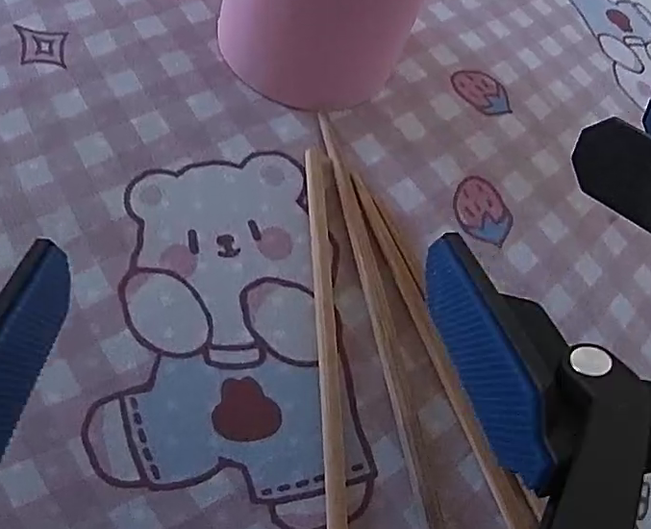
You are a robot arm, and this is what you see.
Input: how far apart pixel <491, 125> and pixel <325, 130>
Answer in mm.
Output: 81 mm
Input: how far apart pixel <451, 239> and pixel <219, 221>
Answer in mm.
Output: 105 mm
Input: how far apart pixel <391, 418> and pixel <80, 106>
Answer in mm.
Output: 159 mm
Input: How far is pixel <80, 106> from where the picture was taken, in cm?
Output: 20.6 cm
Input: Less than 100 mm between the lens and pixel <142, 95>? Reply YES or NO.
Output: NO
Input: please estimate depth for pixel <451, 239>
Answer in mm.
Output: 118 mm
